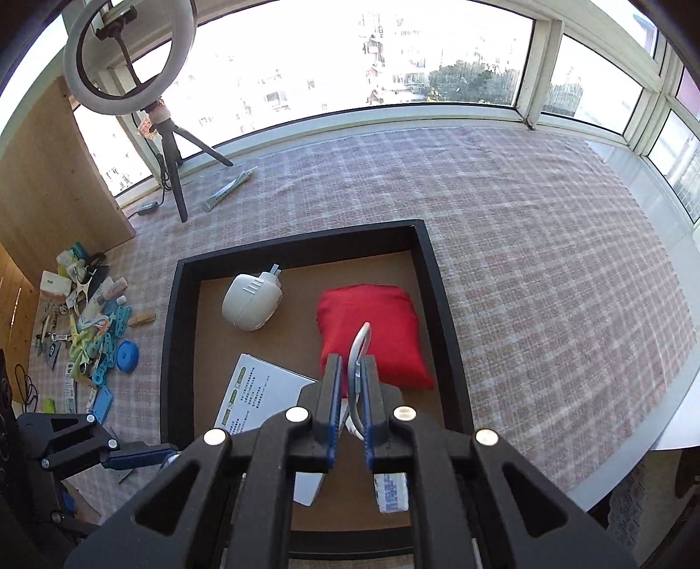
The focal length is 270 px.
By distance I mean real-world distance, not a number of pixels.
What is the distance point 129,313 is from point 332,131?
0.513m

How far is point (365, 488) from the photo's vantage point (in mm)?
222

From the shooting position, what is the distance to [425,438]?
0.219ft

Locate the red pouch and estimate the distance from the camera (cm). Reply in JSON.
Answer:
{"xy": [377, 328], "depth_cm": 25.3}

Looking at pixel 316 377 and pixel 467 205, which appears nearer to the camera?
pixel 316 377

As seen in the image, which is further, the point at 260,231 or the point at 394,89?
the point at 394,89

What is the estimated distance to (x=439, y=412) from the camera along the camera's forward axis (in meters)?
0.252

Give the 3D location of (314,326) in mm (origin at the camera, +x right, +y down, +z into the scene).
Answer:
(-42, 39, 306)

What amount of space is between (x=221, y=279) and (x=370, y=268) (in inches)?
8.09

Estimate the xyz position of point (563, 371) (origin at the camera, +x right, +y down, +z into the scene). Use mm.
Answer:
(267, 100, 250)

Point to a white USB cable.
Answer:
(358,346)

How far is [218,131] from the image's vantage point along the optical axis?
45.4 cm

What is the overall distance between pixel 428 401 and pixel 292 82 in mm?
580

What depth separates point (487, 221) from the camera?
0.355 metres

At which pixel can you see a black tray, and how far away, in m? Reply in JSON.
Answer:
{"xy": [302, 245], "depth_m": 0.314}

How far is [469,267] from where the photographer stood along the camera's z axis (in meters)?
0.325

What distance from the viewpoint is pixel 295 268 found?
1.122 feet

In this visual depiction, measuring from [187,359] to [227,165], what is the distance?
389 mm

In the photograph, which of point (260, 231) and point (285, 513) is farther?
point (260, 231)

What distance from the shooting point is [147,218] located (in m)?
0.437
